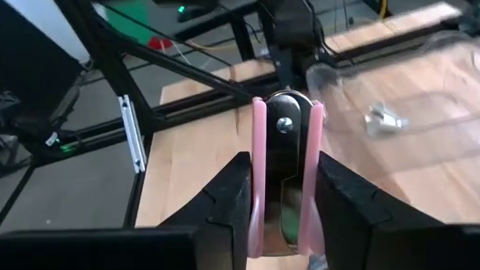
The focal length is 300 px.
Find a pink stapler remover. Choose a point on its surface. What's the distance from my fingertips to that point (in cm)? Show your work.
Where the fingertips would meet: pixel (285, 163), depth: about 10.9 cm
Pink stapler remover: pixel (285, 232), depth: about 10.3 cm
Ahead = object depth - fingertip depth = 10.3 - 10.9 = -0.6 cm
Right of the fingertips: about 0.0 cm
Down from the fingertips: about 2.3 cm
Total distance = sqrt(ahead^2 + right^2 + down^2) = sqrt((-0.6)^2 + 0.0^2 + 2.3^2) = 2.4 cm
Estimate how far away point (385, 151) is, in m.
0.456
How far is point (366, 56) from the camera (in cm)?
65.2
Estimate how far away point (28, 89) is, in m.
2.438
